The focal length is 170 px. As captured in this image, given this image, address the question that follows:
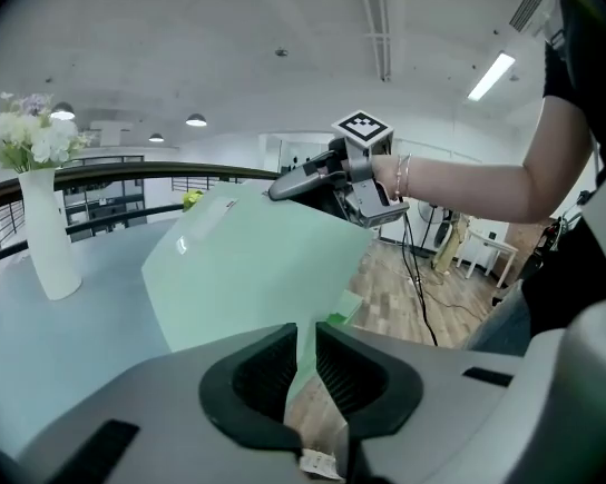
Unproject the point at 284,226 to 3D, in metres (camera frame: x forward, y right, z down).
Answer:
(0.200, -0.022, -0.019)

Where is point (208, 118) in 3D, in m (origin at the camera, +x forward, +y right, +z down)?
(3.704, -2.614, -3.438)

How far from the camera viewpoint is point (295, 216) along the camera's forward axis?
0.671 feet

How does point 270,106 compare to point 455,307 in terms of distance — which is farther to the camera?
point 270,106

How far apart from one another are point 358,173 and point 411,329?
157.0 centimetres

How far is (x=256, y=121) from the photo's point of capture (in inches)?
141.26

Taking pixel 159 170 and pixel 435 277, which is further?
pixel 435 277

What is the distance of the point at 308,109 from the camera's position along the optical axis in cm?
318.8

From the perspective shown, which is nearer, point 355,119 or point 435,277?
point 355,119

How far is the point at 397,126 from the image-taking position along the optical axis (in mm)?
2798

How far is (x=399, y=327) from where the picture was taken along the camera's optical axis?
1.221 metres

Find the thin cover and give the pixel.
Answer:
(247,277)

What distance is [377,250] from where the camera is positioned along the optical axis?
114.89 inches

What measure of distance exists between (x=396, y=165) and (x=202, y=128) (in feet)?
18.908

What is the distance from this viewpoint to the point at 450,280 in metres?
2.184

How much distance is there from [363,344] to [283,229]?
15.0 centimetres

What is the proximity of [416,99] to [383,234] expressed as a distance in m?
2.981

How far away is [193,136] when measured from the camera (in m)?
4.107
